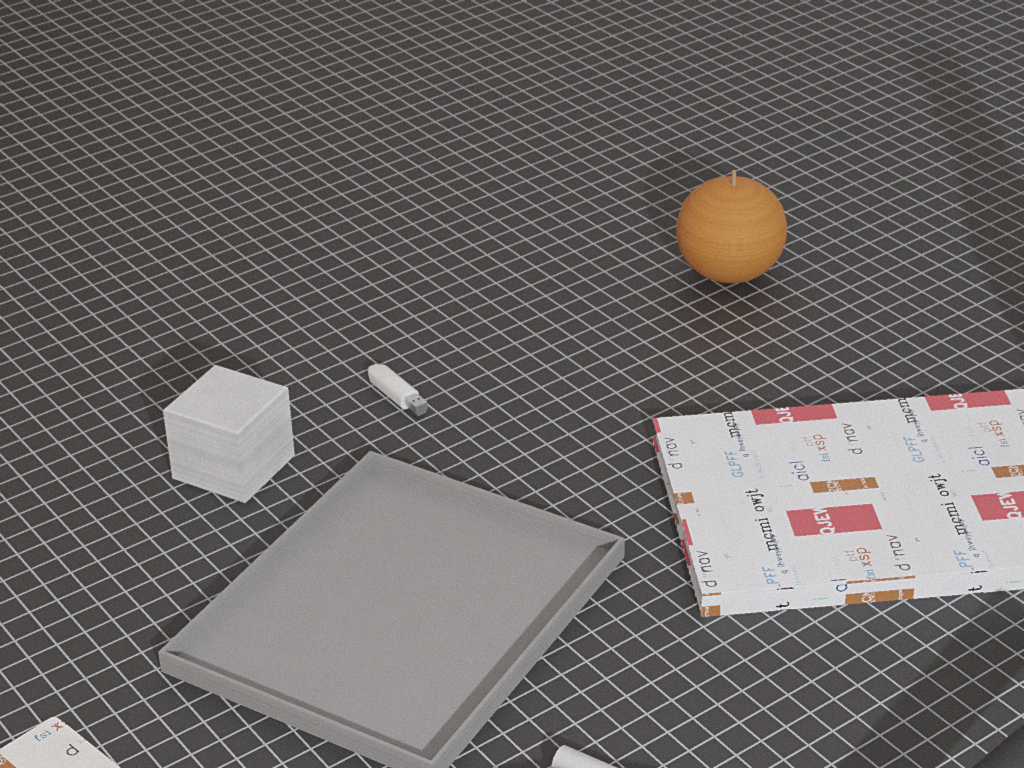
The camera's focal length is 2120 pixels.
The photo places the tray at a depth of 108.9 centimetres.
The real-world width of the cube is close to 7.9 centimetres.
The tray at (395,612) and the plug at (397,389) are 19.0 centimetres apart.
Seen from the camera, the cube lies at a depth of 114.5 centimetres.
